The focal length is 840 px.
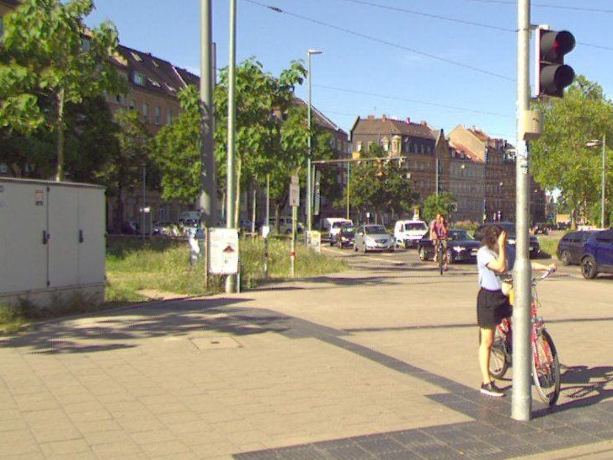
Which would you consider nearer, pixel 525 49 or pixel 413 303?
pixel 525 49

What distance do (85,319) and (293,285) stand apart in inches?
265

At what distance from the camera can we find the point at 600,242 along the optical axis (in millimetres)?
25007

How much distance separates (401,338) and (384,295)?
597cm

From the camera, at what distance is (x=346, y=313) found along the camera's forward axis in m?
13.0

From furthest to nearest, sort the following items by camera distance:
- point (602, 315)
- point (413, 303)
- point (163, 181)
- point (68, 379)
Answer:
1. point (163, 181)
2. point (413, 303)
3. point (602, 315)
4. point (68, 379)

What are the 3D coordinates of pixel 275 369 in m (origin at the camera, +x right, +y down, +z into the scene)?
(-0.28, 1.32, 8.35)

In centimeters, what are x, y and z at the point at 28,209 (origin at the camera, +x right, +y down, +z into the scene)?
(-382, -27, 1227)

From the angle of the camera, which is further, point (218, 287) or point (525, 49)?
point (218, 287)

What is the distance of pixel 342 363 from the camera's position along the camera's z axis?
8.58 m

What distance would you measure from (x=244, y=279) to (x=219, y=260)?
2231mm

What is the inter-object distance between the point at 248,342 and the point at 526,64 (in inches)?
192

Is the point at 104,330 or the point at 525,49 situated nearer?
the point at 525,49

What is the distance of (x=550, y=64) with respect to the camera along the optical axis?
6.60 m

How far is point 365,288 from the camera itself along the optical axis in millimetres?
17717

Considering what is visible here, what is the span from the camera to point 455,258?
115 feet

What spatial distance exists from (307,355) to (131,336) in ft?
8.00

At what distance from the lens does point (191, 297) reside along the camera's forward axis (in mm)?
15340

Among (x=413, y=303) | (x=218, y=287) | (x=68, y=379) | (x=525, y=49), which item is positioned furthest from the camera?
(x=218, y=287)

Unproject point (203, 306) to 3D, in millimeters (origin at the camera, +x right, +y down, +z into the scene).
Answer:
(-1615, 1181, 13816)

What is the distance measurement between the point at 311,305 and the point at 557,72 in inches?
318

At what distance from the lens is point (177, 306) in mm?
13726

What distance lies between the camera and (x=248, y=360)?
885 centimetres
